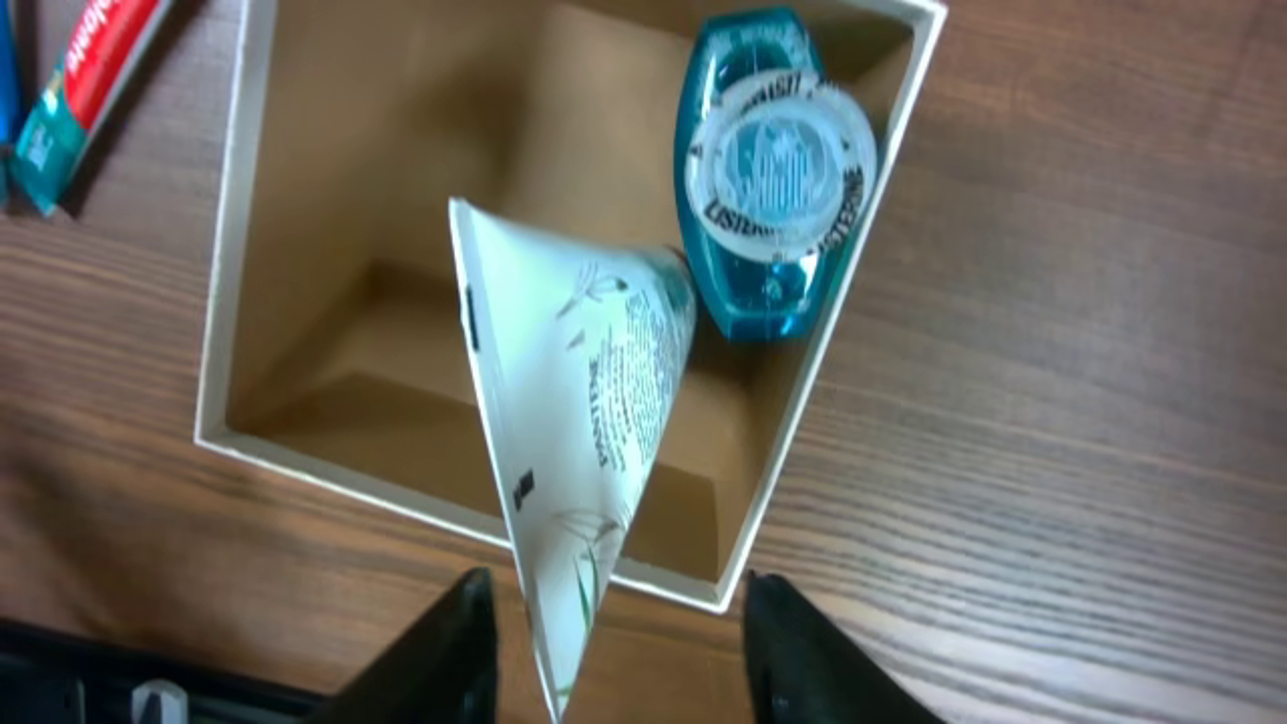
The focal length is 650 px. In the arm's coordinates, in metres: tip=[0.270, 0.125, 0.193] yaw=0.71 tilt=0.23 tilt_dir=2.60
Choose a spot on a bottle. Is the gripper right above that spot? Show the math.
Bottle: at (775, 141)
Going straight down, the gripper lands at: (673, 340)
Gap right in the picture ≈ 0.025 m
Gap up in the picture ≈ 0.071 m
Picture right, in the arm's axes = (cos(yaw), sin(yaw)) = (cos(0.71), sin(0.71)) = (0.758, 0.652)
Picture up, in the arm's axes = (-sin(yaw), cos(yaw)) = (-0.652, 0.758)
Move = gap right × picture right + gap up × picture up = 0.025 × (0.758, 0.652) + 0.071 × (-0.652, 0.758) = (-0.027, 0.070) m
New position = tip + move = (0.270, 0.125) + (-0.027, 0.070) = (0.243, 0.195) m
Distance to move = √((-0.027)² + 0.070²) = 0.075 m
Lined up (within 0.02 m)? 0.075 ≥ 0.02, so no
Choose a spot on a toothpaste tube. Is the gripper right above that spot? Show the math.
Toothpaste tube: at (109, 67)
Going straight down, the gripper lands at: (673, 340)
Gap right in the picture ≈ -0.243 m
Gap up in the picture ≈ 0.118 m
Picture right, in the arm's axes = (cos(yaw), sin(yaw)) = (cos(0.71), sin(0.71)) = (0.758, 0.652)
Picture up, in the arm's axes = (-sin(yaw), cos(yaw)) = (-0.652, 0.758)
Move = gap right × picture right + gap up × picture up = -0.243 × (0.758, 0.652) + 0.118 × (-0.652, 0.758) = (-0.261, -0.069) m
New position = tip + move = (0.270, 0.125) + (-0.261, -0.069) = (0.009, 0.056) m
Distance to move = √((-0.261)² + (-0.069)²) = 0.270 m
Lined up (within 0.02 m)? 0.270 ≥ 0.02, so no
